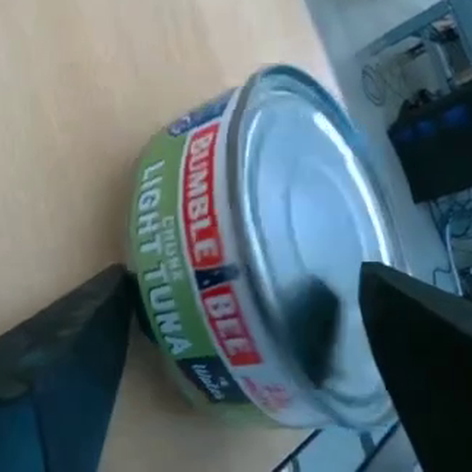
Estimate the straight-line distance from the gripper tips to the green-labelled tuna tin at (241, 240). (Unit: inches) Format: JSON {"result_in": 1.1}
